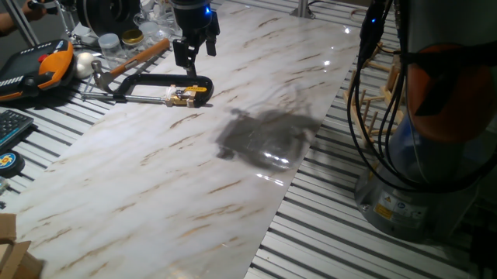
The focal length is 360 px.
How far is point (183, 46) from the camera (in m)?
0.726
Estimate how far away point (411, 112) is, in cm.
52.2
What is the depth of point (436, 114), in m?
0.494
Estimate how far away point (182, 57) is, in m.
0.744
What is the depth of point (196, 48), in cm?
76.5
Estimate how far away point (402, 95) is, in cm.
53.4
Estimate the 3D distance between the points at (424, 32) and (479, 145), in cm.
17.9
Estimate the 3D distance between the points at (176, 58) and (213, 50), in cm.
12.6
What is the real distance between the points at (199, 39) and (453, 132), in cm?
51.1
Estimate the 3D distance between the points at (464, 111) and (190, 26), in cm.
51.2
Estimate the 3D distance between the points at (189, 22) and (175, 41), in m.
0.049
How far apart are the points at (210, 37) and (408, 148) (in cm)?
47.5
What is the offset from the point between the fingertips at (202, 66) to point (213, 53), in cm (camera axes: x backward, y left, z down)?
-1.6, -2.4, -3.5
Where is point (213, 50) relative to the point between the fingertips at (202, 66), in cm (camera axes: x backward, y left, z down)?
-1.0, -2.5, -3.9
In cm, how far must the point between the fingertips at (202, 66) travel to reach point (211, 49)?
4.7
